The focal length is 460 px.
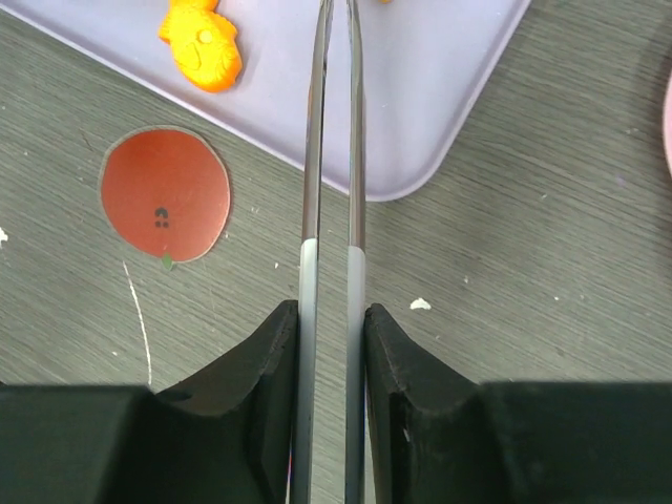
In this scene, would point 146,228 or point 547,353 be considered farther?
point 146,228

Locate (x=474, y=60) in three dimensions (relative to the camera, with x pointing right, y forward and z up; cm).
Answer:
(6.7, 22.0, 9.3)

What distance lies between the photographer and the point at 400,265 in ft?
0.795

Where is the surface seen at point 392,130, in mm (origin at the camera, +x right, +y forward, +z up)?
(29, 233, 62)

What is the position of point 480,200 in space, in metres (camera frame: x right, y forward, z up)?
(0.073, 0.229, 0.026)

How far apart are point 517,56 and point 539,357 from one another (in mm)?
150

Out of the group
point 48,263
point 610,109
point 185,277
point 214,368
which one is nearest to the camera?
point 214,368

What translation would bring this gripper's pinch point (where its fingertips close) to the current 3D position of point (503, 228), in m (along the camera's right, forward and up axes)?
(0.086, 0.079, 0.032)

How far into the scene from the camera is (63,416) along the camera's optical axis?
3.2 cm

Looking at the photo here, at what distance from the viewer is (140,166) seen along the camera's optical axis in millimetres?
272

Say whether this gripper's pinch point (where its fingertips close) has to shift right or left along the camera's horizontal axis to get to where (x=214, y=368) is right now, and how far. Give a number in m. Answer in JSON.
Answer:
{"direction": "left", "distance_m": 0.022}

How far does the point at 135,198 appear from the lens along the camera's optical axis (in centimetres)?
27.5

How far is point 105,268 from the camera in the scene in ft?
0.942

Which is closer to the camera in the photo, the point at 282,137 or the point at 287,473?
the point at 287,473

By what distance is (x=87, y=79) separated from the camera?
27.6 cm

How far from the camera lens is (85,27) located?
269 millimetres

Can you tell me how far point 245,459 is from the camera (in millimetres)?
64

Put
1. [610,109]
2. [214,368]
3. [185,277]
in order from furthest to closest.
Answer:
[185,277] → [610,109] → [214,368]

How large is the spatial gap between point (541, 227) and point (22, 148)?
12.44 inches

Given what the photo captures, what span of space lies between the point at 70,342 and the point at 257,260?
0.147 meters

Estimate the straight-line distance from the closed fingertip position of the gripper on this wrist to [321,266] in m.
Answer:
0.105

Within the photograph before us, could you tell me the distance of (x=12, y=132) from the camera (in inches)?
11.53

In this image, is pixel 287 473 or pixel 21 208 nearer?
pixel 287 473

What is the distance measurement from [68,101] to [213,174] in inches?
4.26

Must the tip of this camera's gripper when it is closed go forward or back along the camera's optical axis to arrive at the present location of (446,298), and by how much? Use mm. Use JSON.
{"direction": "forward", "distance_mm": 89}

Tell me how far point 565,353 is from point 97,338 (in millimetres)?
280

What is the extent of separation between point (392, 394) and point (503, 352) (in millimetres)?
179
